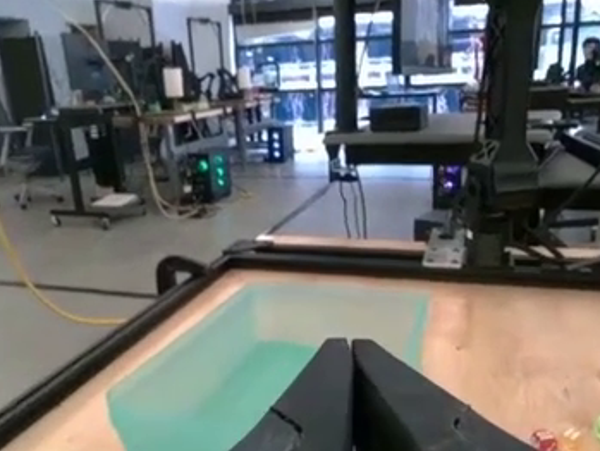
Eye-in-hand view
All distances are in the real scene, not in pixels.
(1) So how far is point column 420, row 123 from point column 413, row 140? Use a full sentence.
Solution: From point column 420, row 123 to point column 413, row 140 it is 3.2 in.
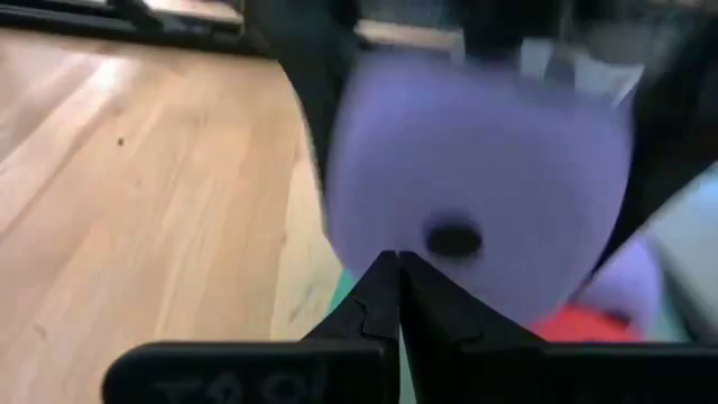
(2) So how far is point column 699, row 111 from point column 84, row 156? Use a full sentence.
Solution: From point column 699, row 111 to point column 84, row 156 it is 15.2 in.
